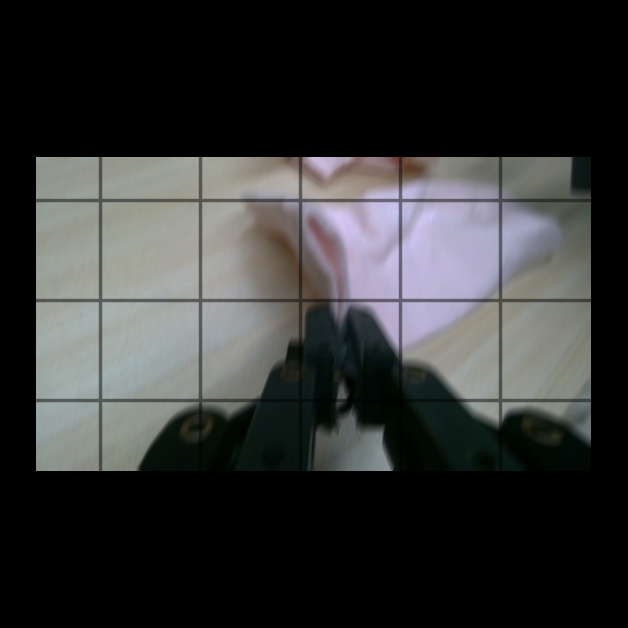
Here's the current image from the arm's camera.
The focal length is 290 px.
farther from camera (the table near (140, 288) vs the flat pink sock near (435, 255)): flat pink sock
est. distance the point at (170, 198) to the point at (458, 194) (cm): 16
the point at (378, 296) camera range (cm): 12
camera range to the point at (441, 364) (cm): 12
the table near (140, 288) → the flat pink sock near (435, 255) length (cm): 13
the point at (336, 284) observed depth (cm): 9
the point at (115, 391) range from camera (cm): 10
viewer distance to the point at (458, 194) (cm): 16
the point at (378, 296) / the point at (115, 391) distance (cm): 10
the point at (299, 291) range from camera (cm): 13
